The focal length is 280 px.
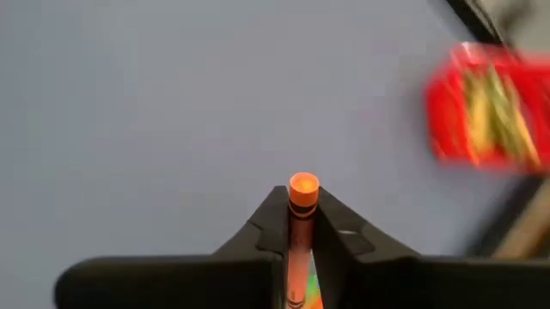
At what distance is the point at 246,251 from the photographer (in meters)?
0.059

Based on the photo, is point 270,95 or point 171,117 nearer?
point 171,117

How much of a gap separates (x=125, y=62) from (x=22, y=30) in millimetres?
86

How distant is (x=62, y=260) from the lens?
21.9 centimetres

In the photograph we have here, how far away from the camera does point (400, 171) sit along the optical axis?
296mm

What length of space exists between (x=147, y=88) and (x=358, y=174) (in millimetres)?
221

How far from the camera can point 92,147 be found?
0.238 metres

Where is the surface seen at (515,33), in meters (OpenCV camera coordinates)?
(0.305, -0.149, 0.349)

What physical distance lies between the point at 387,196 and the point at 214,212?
0.174 m

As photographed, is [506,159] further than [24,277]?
Yes

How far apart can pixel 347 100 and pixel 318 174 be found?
0.087 m

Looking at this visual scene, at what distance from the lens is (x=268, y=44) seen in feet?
0.948

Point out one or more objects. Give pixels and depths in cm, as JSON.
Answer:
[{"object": "orange crayon", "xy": [301, 193], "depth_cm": 8.3}]

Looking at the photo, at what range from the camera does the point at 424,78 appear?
0.323 meters

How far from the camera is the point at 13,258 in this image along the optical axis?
213 mm

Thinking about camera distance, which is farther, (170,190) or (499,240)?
(499,240)

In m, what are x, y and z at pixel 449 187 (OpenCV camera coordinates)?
(0.193, 0.039, 0.305)

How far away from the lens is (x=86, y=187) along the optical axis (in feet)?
0.760
